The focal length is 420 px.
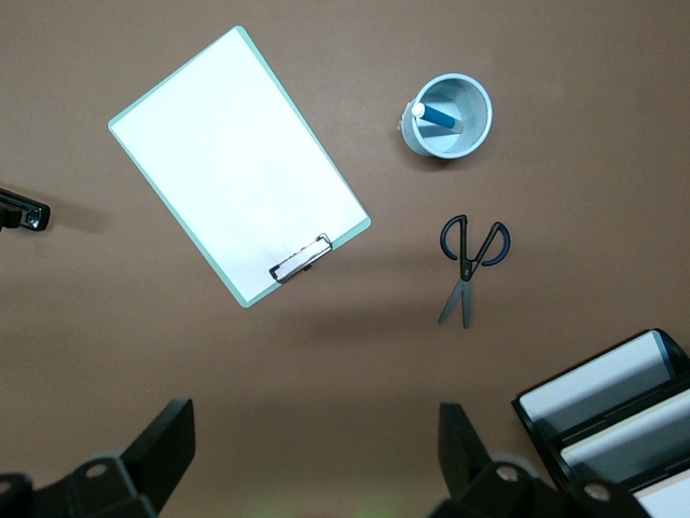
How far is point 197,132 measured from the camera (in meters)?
0.555

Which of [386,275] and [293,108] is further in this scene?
[386,275]

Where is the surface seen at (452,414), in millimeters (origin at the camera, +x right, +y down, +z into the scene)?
(34, 50, 136)

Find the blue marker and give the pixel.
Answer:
[438, 116]

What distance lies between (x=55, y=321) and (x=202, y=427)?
26.7 centimetres

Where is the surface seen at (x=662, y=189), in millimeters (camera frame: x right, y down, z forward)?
(437, -99, 574)

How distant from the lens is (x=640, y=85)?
1.797 feet

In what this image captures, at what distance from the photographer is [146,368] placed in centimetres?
61.9

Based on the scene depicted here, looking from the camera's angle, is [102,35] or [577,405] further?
[577,405]

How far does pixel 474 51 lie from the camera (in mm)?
540

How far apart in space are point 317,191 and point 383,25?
229 mm

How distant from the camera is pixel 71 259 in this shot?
58.7cm

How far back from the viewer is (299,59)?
54.1 cm

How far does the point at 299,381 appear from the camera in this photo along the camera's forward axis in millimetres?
625

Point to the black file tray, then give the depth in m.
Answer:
(608, 419), 0.546 m

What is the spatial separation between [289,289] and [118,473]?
1.617ft

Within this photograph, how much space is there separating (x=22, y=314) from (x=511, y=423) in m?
0.748

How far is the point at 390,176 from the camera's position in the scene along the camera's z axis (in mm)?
569
